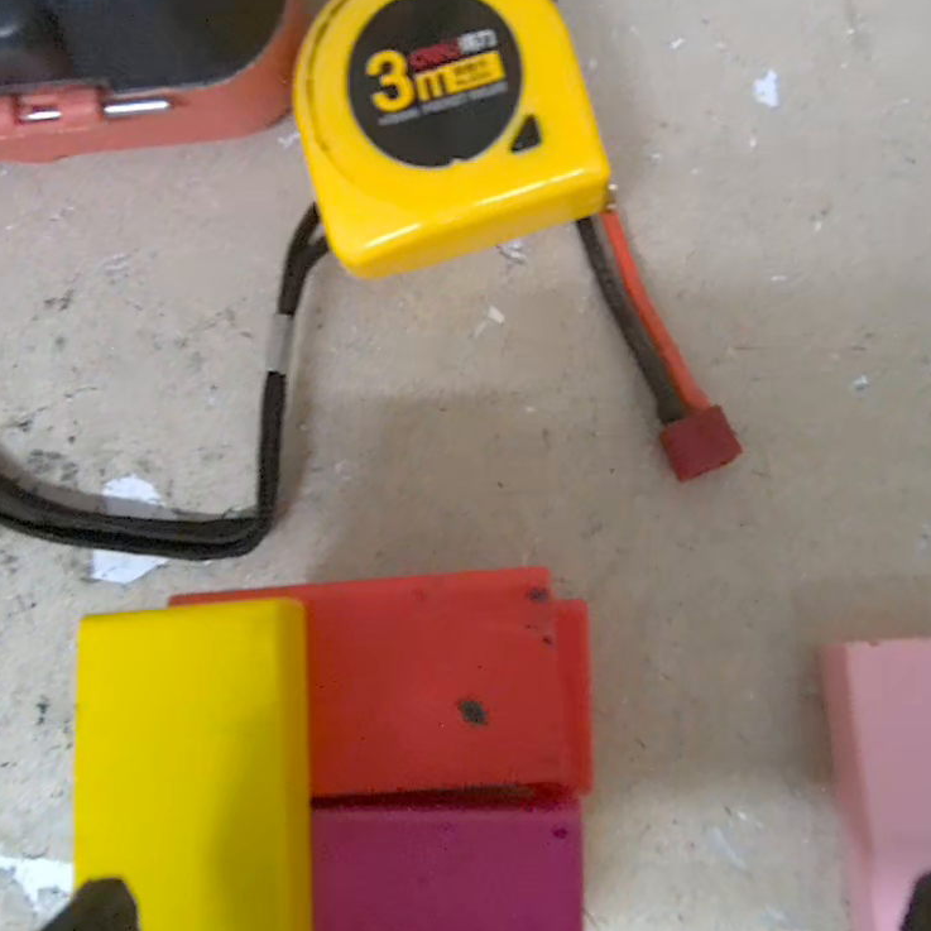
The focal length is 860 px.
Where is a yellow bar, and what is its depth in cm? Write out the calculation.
Pixel: (191, 846)
Edge pixels: (73, 859), (310, 853)
Apparent size = sqrt((310 - 73)**2 + (859 - 853)**2) = 237 px
Actual size ~ 3.1 cm
Distance = focal length * actual size / apparent size = 860 * 3.1 / 237 = 11.2 cm
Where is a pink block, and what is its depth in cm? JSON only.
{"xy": [925, 780], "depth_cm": 15.2}
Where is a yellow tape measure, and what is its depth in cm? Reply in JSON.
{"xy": [446, 113], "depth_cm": 16.7}
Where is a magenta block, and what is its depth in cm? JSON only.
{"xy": [446, 916], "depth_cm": 12.2}
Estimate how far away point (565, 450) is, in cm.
17.9
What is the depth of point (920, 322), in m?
0.182
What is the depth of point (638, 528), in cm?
17.6
